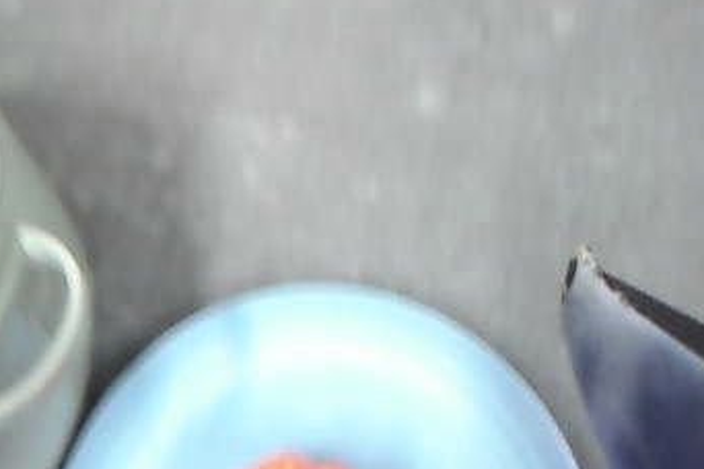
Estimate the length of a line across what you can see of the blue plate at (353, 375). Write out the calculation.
True size ≈ 18.8 cm
Opposite edges: (79, 442), (562, 442)
Apparent size = 562 − 79 = 483 px
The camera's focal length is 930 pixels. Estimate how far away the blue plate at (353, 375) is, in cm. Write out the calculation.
Depth = focal length × true size ÷ apparent size = 930 × 18.8 ÷ 483 = 36.2 cm
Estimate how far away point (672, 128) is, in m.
0.452
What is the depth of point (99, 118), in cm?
52.3
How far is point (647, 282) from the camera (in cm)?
40.5
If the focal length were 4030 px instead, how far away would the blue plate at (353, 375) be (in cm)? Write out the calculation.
Depth = focal length × true size ÷ apparent size = 4030 × 18.8 ÷ 483 = 156.9 cm
